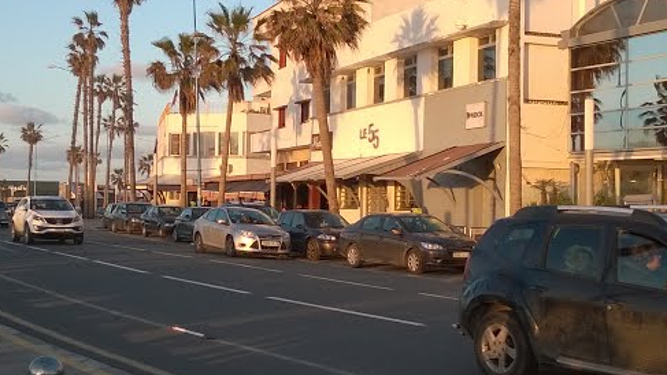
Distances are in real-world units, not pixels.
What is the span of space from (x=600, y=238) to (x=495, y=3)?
26.0 meters

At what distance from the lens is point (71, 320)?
48.8ft

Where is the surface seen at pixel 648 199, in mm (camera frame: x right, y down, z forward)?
(8877, 324, 28794)

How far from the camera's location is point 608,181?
30.1 m

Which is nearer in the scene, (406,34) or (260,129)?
(406,34)

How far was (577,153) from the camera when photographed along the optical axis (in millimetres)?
31095

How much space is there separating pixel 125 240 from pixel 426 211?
12639mm

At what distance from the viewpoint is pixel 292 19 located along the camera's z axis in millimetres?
38473

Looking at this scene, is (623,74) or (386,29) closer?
(623,74)

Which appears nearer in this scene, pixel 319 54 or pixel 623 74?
pixel 623 74

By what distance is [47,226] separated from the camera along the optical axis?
34.9 meters

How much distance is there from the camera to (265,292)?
19.1 metres

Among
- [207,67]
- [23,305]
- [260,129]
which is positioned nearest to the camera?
[23,305]

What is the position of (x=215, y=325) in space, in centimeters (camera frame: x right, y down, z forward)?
(-167, 195, 1440)

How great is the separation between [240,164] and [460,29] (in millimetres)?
41830

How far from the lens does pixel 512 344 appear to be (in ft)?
31.7

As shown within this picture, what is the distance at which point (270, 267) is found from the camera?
26.1 metres

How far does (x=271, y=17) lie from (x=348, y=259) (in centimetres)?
1531

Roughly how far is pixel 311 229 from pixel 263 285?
9700 millimetres

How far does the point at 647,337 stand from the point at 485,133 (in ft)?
85.4

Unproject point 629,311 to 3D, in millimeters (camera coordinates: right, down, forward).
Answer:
(2445, 1023, 8460)

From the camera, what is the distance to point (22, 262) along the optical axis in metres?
26.9

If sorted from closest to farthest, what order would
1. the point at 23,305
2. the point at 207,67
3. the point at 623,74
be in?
the point at 23,305, the point at 623,74, the point at 207,67
